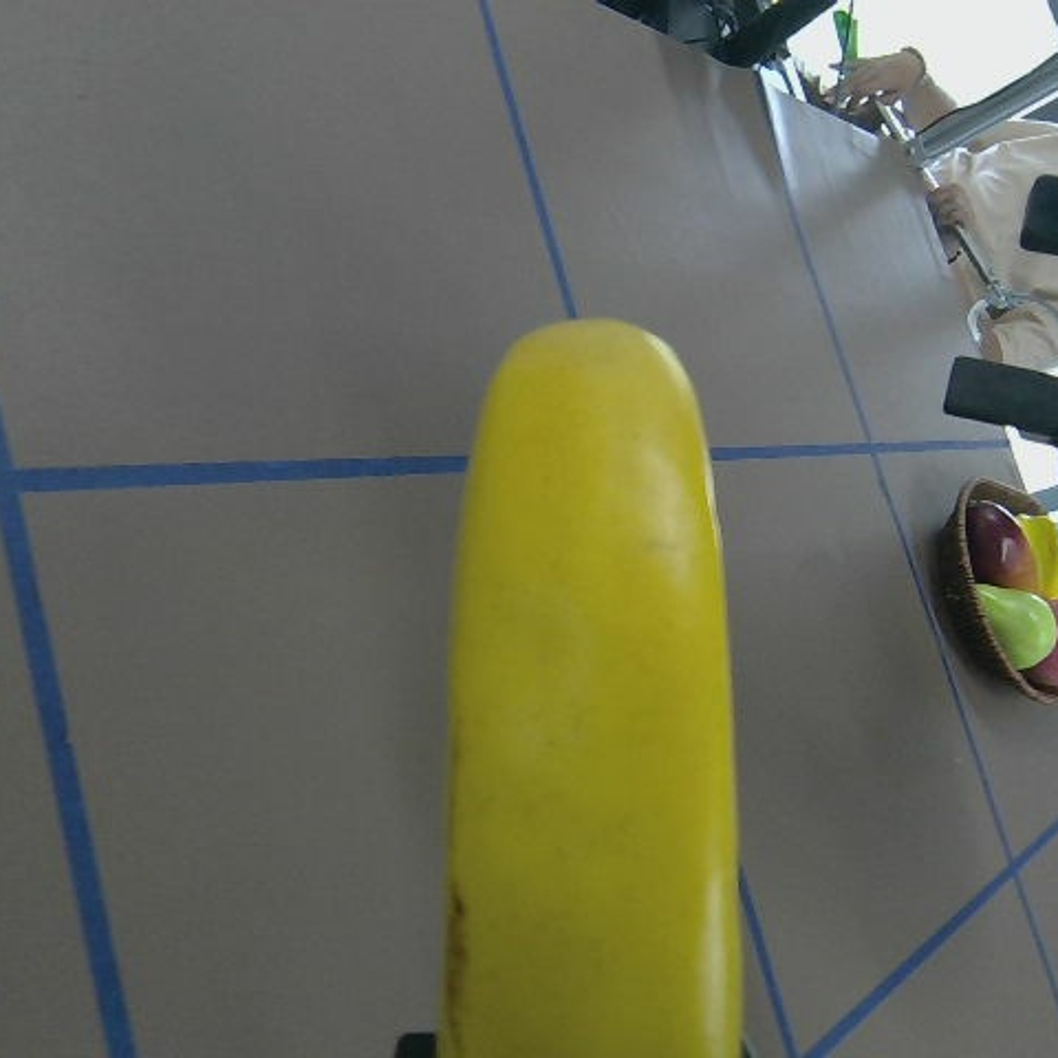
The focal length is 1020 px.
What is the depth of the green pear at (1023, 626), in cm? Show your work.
True size ≈ 7.0 cm
Endpoints: (1009, 589), (1037, 660)
Size in pixels = sqrt((1037 - 1009)^2 + (660 - 589)^2) = 76 px
Distance = focal length * true size / size in pixels = 1020 * 7.0 / 76 = 93.9 cm
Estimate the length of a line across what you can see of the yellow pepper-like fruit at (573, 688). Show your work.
True size ≈ 3.7 cm
Endpoints: (452, 688), (728, 688)
Size in pixels = 728 - 452 = 276 px
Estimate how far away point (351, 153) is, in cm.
59.0
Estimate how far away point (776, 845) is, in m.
0.682
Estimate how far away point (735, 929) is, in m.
0.135
